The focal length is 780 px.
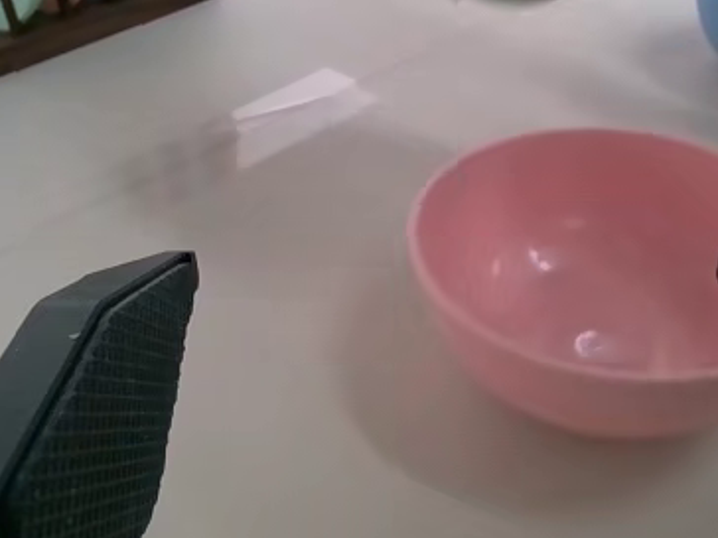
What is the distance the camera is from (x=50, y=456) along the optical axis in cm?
6.4

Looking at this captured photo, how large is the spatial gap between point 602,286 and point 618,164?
0.05 m

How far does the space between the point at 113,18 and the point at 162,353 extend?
0.53 m

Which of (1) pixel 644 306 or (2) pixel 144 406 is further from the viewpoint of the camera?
(1) pixel 644 306

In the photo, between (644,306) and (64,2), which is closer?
(644,306)

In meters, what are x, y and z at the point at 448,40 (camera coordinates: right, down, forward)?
(0.060, -0.152, 0.507)

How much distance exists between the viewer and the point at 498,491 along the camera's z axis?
0.23 metres

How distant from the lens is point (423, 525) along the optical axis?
0.741ft

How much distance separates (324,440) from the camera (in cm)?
25.3

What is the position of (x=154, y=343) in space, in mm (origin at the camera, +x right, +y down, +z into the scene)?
(-23, 8, 89)

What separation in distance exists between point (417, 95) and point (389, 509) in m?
0.28

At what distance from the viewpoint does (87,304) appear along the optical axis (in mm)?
79

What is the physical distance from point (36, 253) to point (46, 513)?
31.2 cm

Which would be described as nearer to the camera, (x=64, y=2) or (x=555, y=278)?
(x=555, y=278)

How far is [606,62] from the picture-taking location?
0.46 m

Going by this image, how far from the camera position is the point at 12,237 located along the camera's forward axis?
36.4 cm

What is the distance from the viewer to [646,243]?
0.29 m
